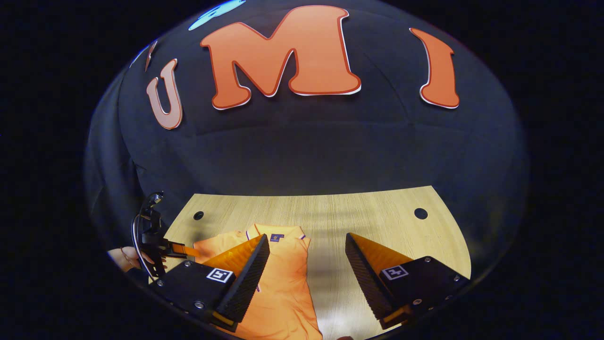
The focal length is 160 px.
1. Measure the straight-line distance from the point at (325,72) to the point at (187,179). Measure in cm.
68.6cm
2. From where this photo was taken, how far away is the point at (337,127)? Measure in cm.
33.6cm
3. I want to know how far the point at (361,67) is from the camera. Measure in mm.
216mm
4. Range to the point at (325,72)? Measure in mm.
238mm
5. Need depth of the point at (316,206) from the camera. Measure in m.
0.500m
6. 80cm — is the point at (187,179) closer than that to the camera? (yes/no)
Yes
